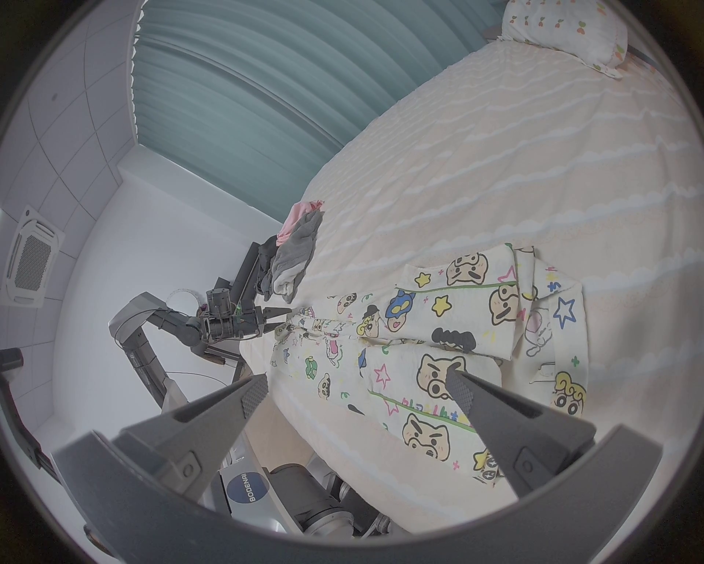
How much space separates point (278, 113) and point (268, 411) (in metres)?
2.485

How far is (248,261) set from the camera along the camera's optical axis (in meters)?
2.375

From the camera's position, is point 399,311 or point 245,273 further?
point 245,273

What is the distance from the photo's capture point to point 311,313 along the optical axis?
1.367 ft

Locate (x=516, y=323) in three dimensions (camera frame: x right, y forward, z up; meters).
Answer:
(0.143, 0.131, -0.036)

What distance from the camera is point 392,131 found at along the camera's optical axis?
0.608 m

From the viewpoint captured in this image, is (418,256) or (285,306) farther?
(285,306)

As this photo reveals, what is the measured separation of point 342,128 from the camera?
1.247 metres

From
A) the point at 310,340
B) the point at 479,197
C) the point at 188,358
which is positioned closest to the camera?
the point at 479,197

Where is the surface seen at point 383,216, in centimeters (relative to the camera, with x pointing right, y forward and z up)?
(6.7, 39.1, 14.1)

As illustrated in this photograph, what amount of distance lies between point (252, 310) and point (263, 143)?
1.822m

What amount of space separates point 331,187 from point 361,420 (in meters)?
0.939

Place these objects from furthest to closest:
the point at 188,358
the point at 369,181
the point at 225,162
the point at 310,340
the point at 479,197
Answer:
the point at 188,358
the point at 225,162
the point at 369,181
the point at 310,340
the point at 479,197

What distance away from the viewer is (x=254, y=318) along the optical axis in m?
0.441

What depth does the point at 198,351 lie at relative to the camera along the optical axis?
1892 millimetres

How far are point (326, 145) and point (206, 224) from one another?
6.317 ft

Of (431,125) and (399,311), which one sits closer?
(399,311)

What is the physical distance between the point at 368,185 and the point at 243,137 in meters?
1.783

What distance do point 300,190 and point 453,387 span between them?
232.1 centimetres

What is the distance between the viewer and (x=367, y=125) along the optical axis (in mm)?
1187

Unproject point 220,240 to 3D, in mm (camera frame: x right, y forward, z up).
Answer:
(-1822, 2286, 581)

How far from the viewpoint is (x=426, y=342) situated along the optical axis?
0.612 feet

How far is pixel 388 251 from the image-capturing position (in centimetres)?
33.4
